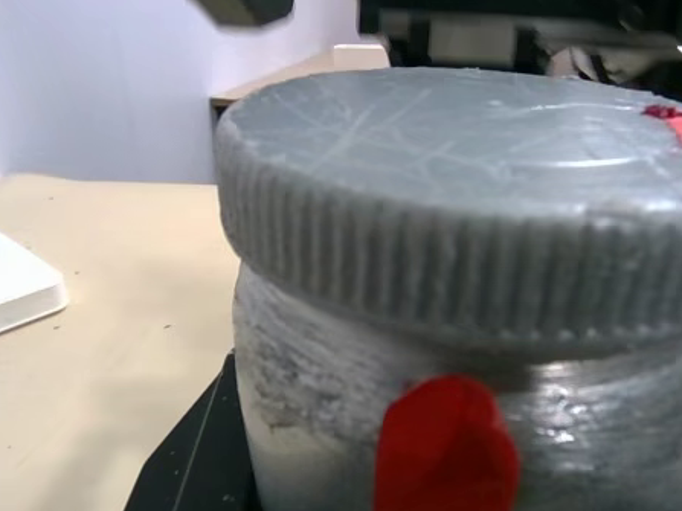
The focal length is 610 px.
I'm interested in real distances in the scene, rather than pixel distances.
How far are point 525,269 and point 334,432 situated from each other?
2.3 centimetres

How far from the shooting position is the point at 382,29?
14.0 cm

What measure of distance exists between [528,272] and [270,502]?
3.4 centimetres

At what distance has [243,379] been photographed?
0.06 meters

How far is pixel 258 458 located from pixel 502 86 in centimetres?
5.2

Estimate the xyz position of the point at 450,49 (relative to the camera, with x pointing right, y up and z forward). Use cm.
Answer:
(2.6, 4.8, 14.3)

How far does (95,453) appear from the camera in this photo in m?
0.29

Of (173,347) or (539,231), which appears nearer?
(539,231)

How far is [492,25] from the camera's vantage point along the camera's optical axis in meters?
0.13

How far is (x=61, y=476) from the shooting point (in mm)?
277

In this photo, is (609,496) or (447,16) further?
(447,16)

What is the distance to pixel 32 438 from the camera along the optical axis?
302 millimetres

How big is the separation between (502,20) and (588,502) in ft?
0.35

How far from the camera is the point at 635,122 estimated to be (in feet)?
0.21

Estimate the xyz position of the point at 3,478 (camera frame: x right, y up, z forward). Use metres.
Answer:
(-0.156, -0.103, 0.278)

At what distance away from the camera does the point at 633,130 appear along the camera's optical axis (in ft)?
0.20

